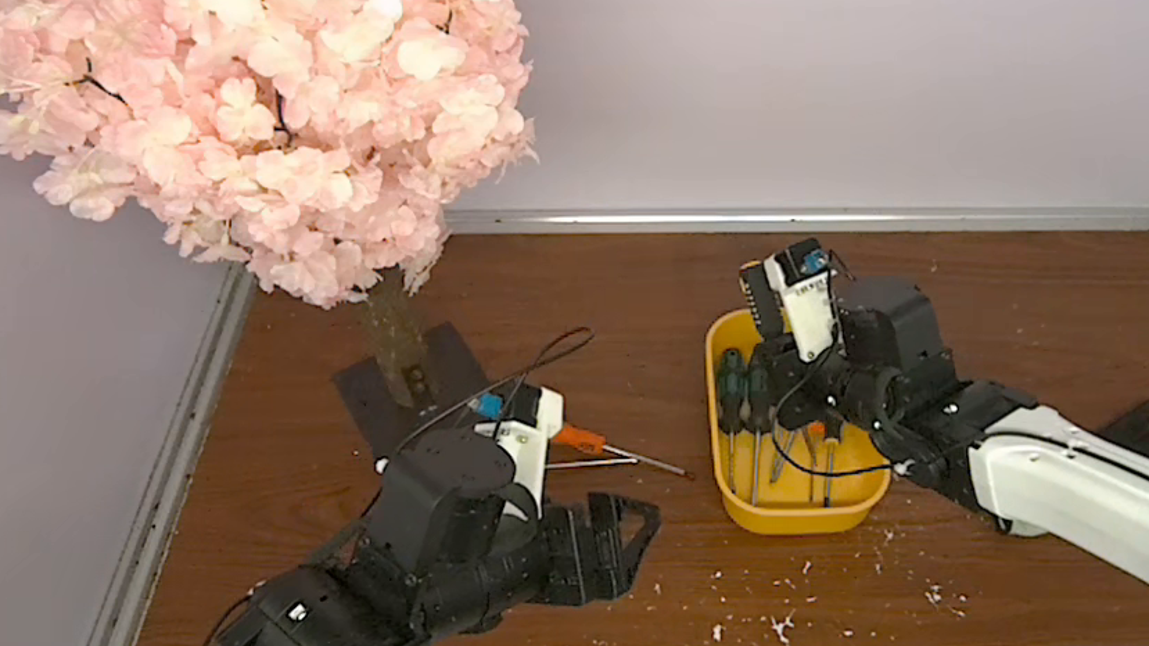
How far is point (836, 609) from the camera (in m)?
0.918
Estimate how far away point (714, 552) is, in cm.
96.2
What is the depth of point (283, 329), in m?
1.150
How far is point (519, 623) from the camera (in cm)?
91.8
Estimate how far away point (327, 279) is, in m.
0.779
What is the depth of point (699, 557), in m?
0.956
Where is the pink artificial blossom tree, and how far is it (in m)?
(282, 40), 0.591 m
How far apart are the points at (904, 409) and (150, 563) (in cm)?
74.7
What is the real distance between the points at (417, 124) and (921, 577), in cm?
61.0
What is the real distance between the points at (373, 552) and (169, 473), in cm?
64.4
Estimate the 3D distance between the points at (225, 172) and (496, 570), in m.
0.300
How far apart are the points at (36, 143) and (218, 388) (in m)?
0.596
